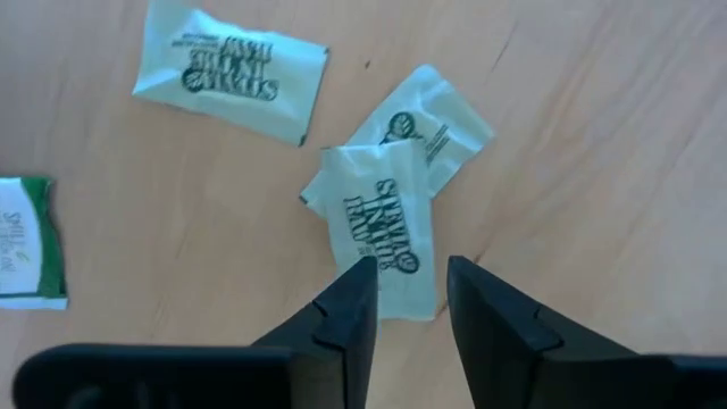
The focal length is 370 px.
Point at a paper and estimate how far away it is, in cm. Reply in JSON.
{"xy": [375, 198], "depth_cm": 11.8}
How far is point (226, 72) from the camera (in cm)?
12.5
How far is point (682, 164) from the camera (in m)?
0.12
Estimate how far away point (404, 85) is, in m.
0.12
